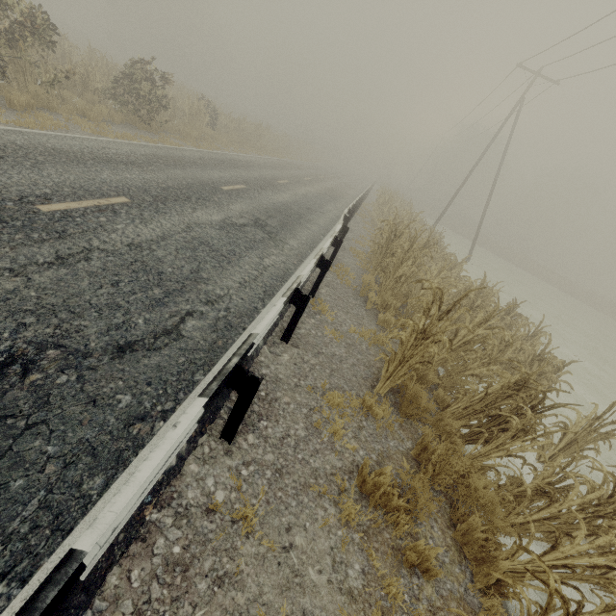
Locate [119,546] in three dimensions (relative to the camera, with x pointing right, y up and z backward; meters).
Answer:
(-1.27, -1.61, -2.08)

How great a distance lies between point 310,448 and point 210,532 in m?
1.33

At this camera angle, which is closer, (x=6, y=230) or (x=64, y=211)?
(x=6, y=230)

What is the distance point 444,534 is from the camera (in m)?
3.30

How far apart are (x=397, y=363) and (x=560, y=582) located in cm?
268

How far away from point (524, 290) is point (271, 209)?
27.9m

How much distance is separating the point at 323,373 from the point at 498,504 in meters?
2.51

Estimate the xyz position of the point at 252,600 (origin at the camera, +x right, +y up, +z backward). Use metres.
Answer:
(-0.40, -2.09, -2.20)

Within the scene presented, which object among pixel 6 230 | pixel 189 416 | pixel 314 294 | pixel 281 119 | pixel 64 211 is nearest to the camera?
pixel 189 416

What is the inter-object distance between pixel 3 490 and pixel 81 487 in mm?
417

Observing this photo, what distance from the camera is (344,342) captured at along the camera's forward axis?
18.7 ft

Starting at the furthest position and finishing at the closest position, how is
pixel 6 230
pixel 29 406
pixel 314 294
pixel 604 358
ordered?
1. pixel 604 358
2. pixel 314 294
3. pixel 6 230
4. pixel 29 406

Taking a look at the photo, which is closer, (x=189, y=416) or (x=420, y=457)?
(x=189, y=416)

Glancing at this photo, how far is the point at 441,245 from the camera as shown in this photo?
46.5 feet

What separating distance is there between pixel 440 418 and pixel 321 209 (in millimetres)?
11614

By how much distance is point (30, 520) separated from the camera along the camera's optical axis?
1927 millimetres

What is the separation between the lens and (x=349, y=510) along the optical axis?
2984 millimetres

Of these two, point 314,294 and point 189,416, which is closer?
point 189,416

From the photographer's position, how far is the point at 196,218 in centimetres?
684

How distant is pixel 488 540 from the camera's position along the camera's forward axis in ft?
10.5

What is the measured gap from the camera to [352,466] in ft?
11.5

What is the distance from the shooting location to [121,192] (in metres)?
6.30
